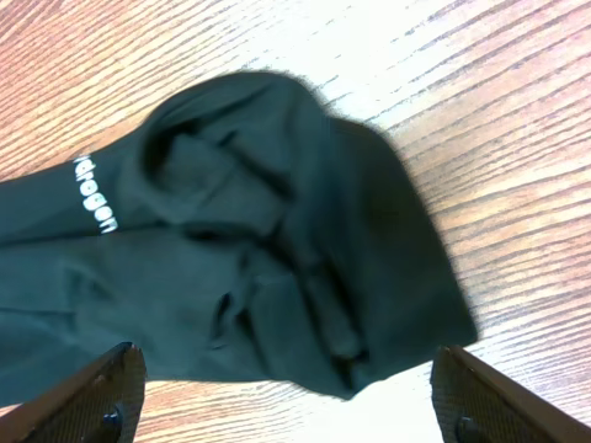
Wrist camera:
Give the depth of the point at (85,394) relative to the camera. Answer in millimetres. 68 millimetres
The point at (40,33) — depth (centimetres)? 24.5 centimetres
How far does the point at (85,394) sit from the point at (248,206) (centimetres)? 16.6 centimetres
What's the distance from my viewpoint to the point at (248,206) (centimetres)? 22.9 centimetres
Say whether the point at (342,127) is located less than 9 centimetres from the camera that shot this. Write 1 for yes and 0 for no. 0
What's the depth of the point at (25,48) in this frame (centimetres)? 24.9 centimetres
